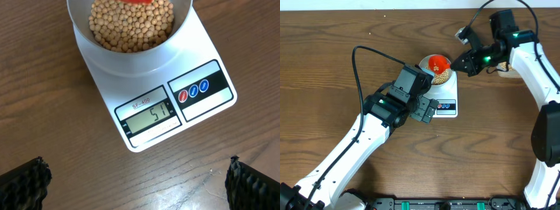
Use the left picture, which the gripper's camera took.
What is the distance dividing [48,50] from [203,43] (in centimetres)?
20.7

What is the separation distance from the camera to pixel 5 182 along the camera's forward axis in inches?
2.73

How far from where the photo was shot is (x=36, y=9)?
0.873 feet

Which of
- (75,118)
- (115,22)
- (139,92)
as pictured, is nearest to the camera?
(115,22)

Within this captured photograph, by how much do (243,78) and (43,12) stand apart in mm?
290

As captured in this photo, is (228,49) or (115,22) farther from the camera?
(228,49)

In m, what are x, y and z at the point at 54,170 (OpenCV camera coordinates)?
(-0.113, 0.086, 0.246)

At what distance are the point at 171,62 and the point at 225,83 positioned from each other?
2.78 inches

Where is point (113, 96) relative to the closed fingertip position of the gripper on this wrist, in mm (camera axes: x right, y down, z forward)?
(-32, -44, 135)

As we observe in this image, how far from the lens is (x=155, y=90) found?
0.231 meters

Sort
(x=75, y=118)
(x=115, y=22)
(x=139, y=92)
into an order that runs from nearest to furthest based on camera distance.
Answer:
(x=115, y=22) → (x=139, y=92) → (x=75, y=118)

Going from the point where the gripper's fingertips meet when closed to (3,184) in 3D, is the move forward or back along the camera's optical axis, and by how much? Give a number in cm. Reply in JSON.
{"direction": "back", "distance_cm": 2.7}

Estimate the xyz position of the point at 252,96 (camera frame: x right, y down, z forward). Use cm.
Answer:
(14.8, -1.1, 24.8)

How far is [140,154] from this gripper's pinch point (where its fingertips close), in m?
0.153

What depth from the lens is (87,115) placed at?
0.824 feet

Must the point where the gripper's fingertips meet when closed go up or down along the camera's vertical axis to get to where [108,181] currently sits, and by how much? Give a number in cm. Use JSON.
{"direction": "down", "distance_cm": 6.4}

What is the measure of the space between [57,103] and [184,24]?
0.613 feet

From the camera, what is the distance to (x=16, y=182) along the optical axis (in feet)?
0.245

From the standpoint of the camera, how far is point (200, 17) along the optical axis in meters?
0.259

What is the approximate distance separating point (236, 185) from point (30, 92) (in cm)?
26.2

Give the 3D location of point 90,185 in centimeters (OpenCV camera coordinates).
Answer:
(-6.4, 10.4, 24.3)

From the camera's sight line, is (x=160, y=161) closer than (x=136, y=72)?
No

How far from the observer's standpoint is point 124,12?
0.681 feet

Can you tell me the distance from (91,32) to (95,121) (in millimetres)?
111

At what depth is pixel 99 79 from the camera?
23.0cm

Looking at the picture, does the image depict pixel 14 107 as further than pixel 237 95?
Yes

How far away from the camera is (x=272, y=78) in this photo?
249 millimetres
